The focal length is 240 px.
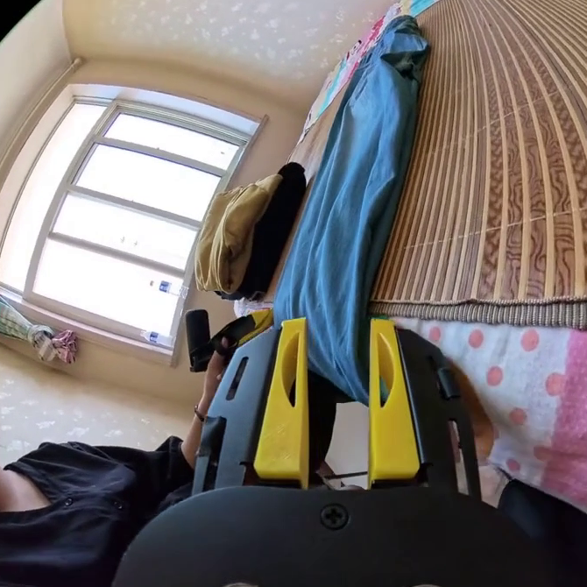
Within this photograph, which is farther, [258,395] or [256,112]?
[256,112]

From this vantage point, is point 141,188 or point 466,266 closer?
point 466,266

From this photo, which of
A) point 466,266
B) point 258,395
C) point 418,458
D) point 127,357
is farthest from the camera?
point 127,357

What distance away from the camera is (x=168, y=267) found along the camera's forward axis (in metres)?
1.586

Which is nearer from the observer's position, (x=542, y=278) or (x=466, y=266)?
(x=542, y=278)

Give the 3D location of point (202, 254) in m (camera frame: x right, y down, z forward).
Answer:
(-0.253, -0.111, 0.668)

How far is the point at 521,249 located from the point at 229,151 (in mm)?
2092

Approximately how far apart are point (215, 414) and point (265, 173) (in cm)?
182.9

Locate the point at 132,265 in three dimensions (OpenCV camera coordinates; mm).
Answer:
(-1109, -217, 1529)

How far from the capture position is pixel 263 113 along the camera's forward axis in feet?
5.338

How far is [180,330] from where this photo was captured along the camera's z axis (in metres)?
1.536

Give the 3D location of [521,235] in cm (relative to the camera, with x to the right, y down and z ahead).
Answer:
(10.6, -3.3, 8.3)

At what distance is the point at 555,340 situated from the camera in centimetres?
5.6

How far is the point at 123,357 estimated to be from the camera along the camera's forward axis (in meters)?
1.402

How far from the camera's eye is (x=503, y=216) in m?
0.096

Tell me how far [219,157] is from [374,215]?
1946 millimetres

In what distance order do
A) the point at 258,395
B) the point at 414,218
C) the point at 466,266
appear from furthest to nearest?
the point at 414,218
the point at 466,266
the point at 258,395

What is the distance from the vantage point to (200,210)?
1.682 metres

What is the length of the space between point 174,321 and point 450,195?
65.86 inches

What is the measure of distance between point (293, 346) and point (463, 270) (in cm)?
10.1

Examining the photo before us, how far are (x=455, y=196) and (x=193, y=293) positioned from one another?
64.69 inches

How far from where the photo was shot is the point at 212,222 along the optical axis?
69.8 cm

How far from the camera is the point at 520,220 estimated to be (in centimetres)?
8.5
